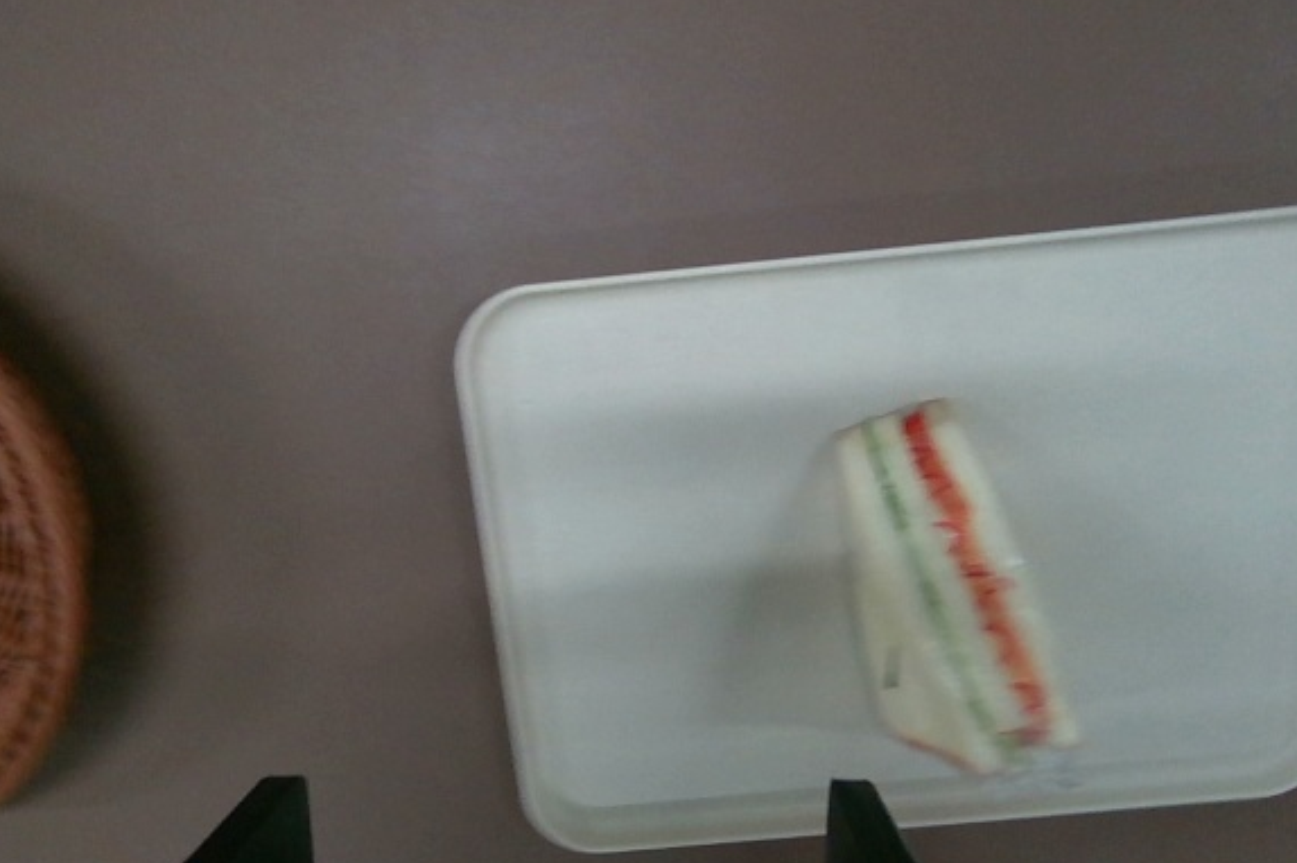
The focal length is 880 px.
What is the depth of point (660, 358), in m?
0.366
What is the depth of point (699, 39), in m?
0.334
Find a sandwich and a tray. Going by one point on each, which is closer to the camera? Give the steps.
Sandwich: pixel (950, 588), depth ≈ 32.5 cm
Tray: pixel (658, 543), depth ≈ 38.9 cm
Comparison: 32.5 < 38.9
Closer to the camera: sandwich
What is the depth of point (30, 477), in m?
0.322
